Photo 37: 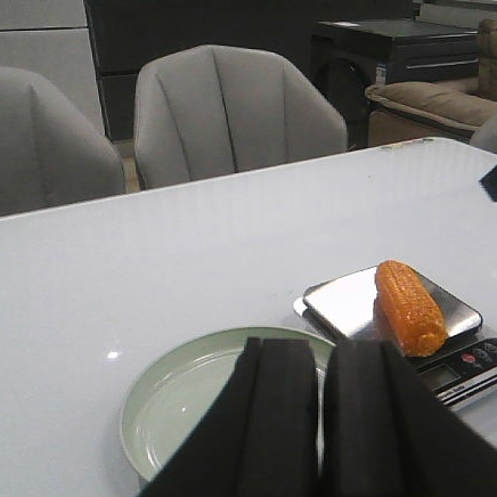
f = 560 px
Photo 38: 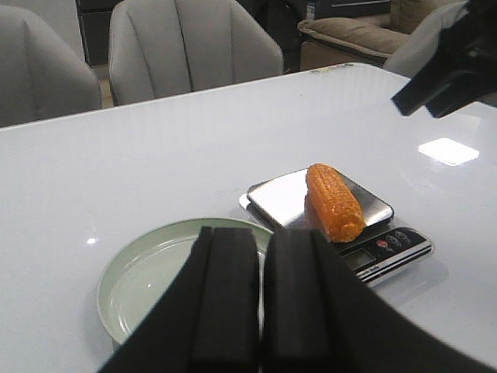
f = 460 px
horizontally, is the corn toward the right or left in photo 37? right
